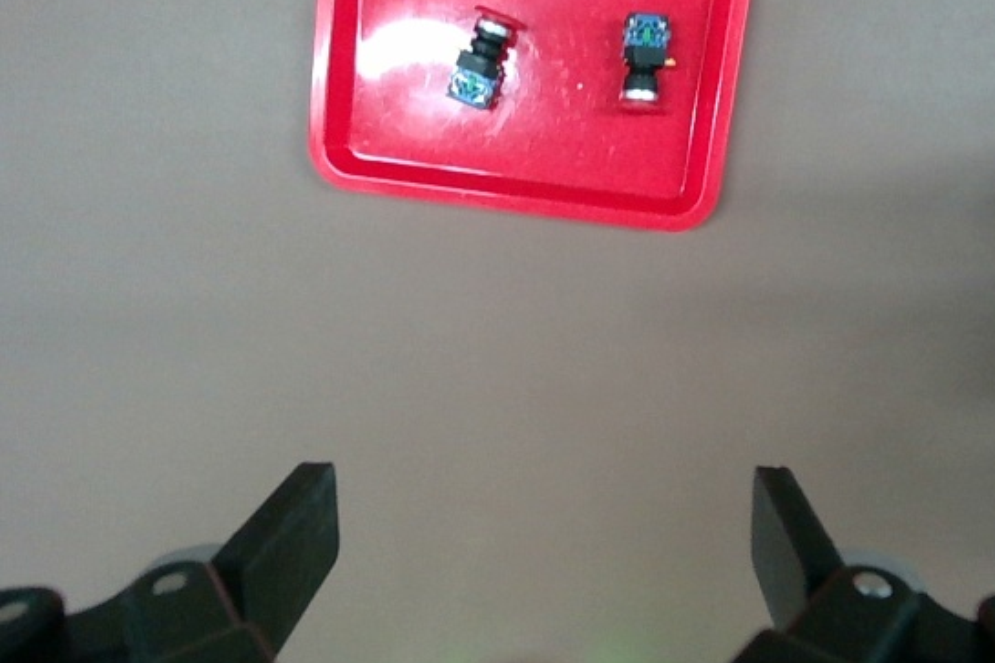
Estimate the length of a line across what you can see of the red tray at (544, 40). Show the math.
True span ≈ 33.2 cm
Opposite edges: (318, 11), (738, 65)
Span in pixels = √((738 − 318)² + (65 − 11)²) = 423 px
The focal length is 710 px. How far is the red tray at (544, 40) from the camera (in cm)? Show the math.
Distance = focal length × true span / span in pixels = 710 × 33.2 / 423 = 55.7 cm
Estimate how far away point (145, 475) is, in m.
0.649
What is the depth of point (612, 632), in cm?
67.9
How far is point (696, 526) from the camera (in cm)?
65.8
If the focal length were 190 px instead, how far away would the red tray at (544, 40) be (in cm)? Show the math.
Distance = focal length × true span / span in pixels = 190 × 33.2 / 423 = 14.9 cm
